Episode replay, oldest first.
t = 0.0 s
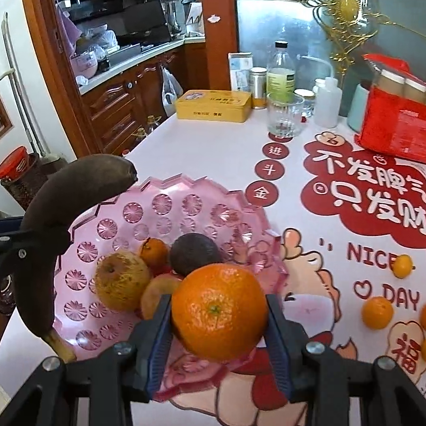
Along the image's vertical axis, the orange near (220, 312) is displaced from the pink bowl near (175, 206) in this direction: down.
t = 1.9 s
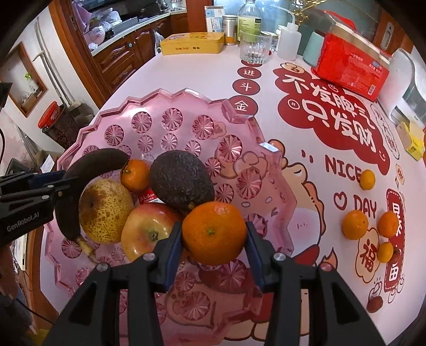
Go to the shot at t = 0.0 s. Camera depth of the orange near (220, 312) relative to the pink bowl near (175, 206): closer.
